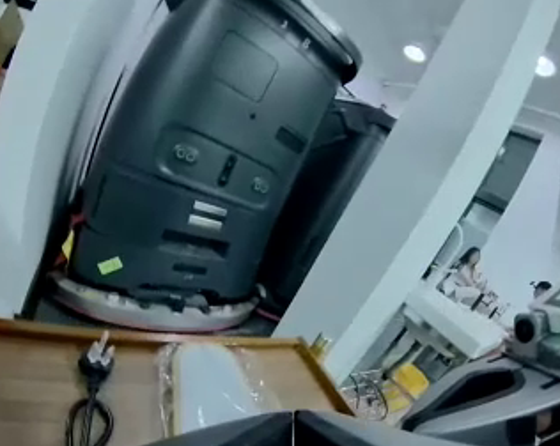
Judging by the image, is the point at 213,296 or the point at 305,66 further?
the point at 213,296

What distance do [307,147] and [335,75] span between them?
0.24 metres

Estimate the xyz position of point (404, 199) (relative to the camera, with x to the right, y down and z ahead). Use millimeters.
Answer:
(327, -73, 677)

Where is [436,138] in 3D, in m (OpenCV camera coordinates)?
(0.409, -0.241, 0.659)

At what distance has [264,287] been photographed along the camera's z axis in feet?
3.79

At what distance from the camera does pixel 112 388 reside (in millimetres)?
195

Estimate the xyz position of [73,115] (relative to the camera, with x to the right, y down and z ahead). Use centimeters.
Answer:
(-53.6, -30.8, 61.6)

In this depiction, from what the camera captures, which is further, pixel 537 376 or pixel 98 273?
pixel 98 273

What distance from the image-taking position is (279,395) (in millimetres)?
283

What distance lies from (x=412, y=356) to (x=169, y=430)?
1202mm

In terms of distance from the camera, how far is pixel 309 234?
3.582ft

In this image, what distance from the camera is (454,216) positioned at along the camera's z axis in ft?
2.28

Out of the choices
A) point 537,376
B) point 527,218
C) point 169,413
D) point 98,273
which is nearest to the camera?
point 537,376

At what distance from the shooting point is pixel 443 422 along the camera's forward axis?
0.342ft

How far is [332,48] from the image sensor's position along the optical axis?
0.70 meters

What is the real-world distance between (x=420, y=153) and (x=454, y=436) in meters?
0.72

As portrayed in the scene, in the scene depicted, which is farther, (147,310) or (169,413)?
(147,310)

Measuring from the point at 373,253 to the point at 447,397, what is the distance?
580mm

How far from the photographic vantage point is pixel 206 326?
31.97 inches

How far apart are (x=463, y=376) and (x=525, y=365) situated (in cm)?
4.7

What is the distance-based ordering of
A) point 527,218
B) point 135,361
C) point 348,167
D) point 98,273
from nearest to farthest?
point 135,361 → point 98,273 → point 348,167 → point 527,218

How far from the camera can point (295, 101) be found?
742 mm

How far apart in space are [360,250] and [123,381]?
0.65m
